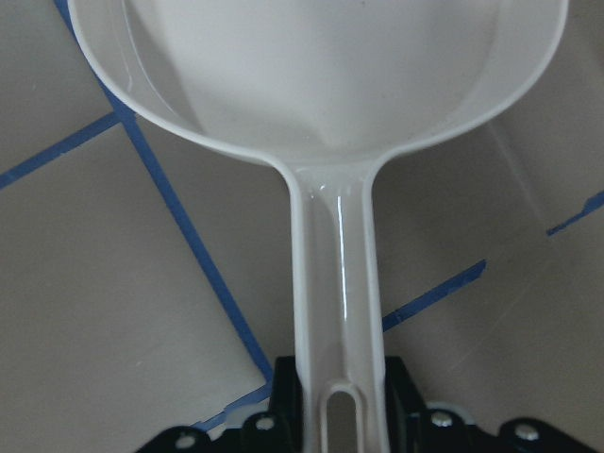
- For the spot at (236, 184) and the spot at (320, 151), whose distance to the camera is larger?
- the spot at (236, 184)
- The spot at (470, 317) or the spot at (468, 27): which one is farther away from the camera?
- the spot at (470, 317)
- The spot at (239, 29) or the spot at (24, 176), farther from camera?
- the spot at (24, 176)
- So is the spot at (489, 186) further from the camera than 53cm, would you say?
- no
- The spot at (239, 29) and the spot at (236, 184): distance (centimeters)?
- 12.8cm
